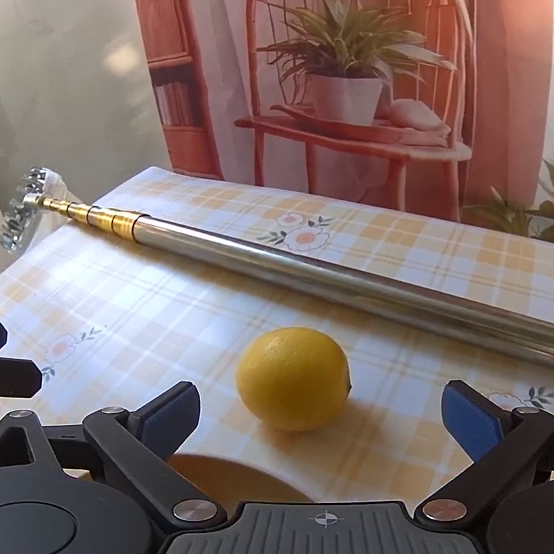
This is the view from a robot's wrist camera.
viewer distance to the large lemon: 0.203 meters
required jaw opening for the large lemon: 0.059 meters
